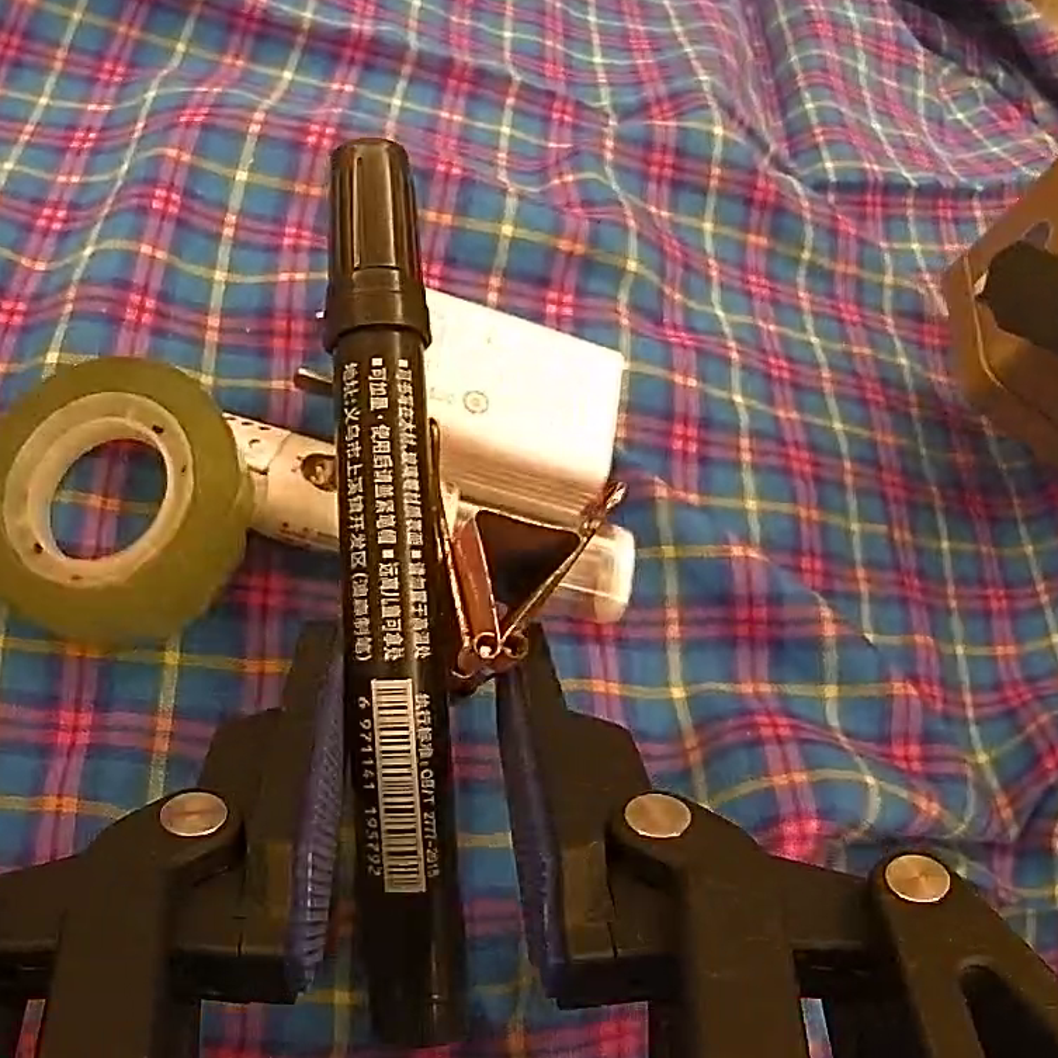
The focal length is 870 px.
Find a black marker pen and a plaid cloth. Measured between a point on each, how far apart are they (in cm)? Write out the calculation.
Black marker pen: at (388, 562), depth ≈ 11.8 cm
Plaid cloth: at (566, 56), depth ≈ 25.1 cm
Gap in the image plane ≈ 14.3 cm
Depth gap = 25.1 - 11.8 = 13.3 cm
Distance = √(gap in the image plane² + depth gap²) = √(14.3² + 13.3²) = 19.5 cm
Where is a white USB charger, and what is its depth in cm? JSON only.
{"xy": [529, 415], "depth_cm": 15.0}
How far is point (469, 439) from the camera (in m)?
0.147
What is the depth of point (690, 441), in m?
0.180
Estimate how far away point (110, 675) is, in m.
0.131
